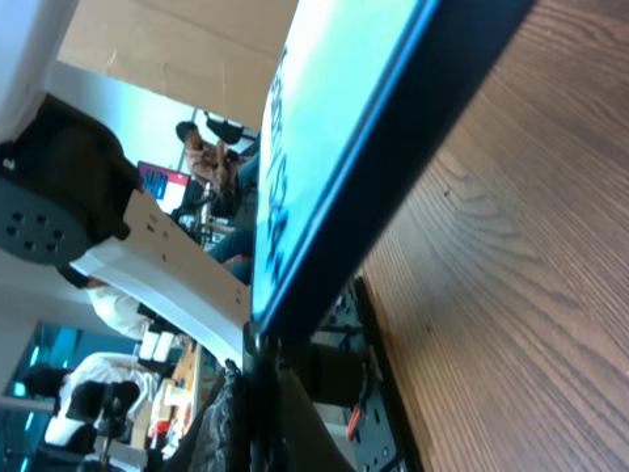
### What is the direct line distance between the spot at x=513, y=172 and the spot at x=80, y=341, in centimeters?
487

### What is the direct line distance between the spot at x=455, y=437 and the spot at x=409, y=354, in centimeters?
10

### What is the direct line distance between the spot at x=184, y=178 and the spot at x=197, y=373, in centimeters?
165

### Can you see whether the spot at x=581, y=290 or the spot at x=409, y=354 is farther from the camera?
spot at x=409, y=354

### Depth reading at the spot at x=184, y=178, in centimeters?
284

